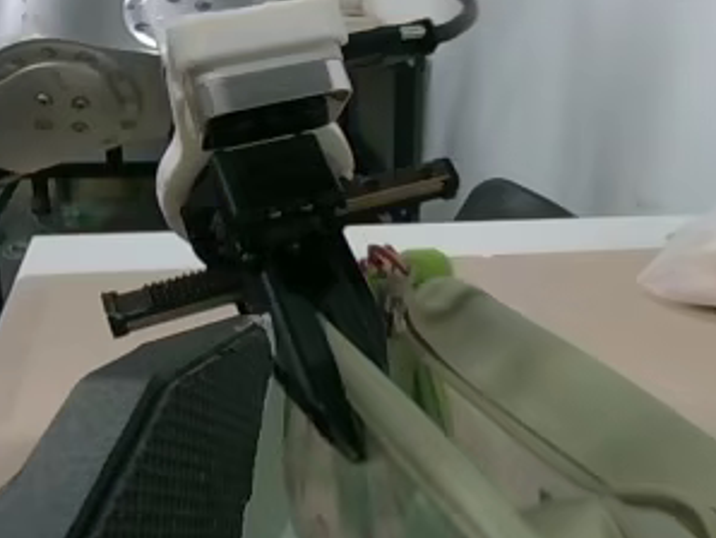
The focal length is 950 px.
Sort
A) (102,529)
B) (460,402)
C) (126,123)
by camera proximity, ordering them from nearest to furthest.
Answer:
1. (102,529)
2. (460,402)
3. (126,123)

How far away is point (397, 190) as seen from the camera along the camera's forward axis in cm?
31.3

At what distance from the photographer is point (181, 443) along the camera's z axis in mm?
81

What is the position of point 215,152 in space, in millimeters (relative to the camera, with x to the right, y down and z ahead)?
(-41, -34, 286)

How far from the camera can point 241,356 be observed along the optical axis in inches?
3.84

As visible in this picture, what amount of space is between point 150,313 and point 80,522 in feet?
0.867

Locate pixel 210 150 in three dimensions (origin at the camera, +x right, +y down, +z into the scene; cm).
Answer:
(-4.2, -3.5, 28.6)

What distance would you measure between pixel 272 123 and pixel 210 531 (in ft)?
0.684

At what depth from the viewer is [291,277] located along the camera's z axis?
0.931 ft

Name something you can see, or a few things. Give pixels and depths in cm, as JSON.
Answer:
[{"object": "green plush keychain", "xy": [409, 265], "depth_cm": 29.8}]

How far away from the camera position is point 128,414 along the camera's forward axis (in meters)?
0.077

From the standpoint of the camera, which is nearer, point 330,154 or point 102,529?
point 102,529

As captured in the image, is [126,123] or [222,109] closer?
[222,109]

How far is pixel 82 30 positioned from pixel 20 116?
3.9 cm

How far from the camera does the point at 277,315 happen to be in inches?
10.93

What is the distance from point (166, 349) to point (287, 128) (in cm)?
20.1

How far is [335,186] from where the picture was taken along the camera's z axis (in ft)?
0.946

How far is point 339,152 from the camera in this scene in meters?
0.296
